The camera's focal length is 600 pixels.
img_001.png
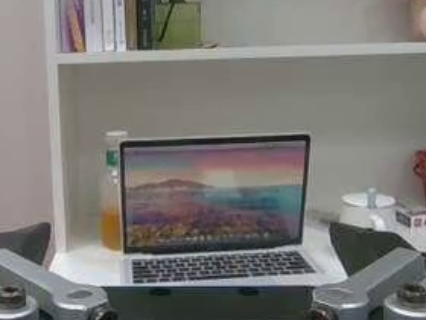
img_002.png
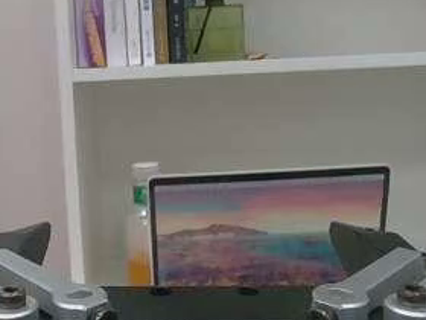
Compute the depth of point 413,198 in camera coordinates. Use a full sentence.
Point 413,198 appears at a camera distance of 111.2 cm.

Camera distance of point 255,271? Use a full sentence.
The depth at point 255,271 is 79.4 cm.

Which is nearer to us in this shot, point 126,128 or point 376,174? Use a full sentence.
Between point 126,128 and point 376,174, the one closer to the camera is point 376,174.

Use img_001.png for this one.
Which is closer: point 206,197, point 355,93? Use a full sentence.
In the comparison between point 206,197 and point 355,93, the closer to the camera is point 206,197.

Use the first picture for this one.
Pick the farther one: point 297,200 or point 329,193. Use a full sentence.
Checking point 297,200 against point 329,193, the farther from the camera turns out to be point 329,193.

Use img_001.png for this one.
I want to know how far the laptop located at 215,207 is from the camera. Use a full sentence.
The depth of the laptop located at 215,207 is 97.0 cm.

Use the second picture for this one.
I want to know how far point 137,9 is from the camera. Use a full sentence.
The camera sees point 137,9 at a depth of 84.4 cm.

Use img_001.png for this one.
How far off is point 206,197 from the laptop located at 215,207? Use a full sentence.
The laptop located at 215,207 and point 206,197 are 2.5 cm apart.

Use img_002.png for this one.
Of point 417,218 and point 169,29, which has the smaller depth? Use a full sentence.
Of point 417,218 and point 169,29, the camera is closer to point 169,29.

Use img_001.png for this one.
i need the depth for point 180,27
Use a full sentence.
The distance from the camera to point 180,27 is 109.4 cm.

